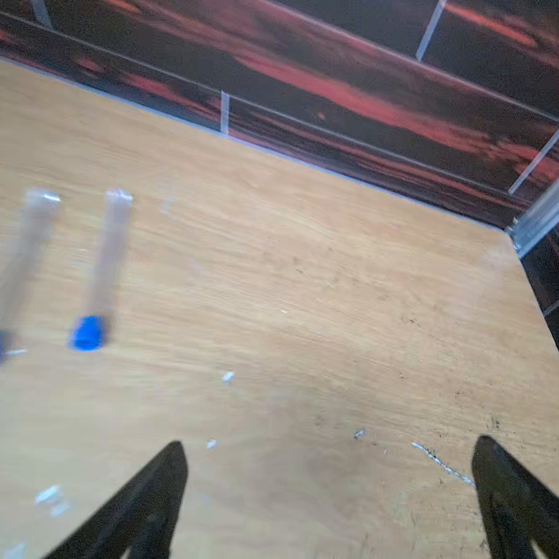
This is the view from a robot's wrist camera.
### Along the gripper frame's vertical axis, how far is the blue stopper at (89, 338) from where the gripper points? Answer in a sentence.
You'd move 4.7 centimeters down.

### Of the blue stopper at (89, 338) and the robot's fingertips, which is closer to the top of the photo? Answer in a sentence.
The blue stopper at (89, 338) is closer to the top edge than the robot's fingertips.

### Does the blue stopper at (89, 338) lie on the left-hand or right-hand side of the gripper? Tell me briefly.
Left!

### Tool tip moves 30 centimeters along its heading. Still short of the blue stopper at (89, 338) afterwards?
No

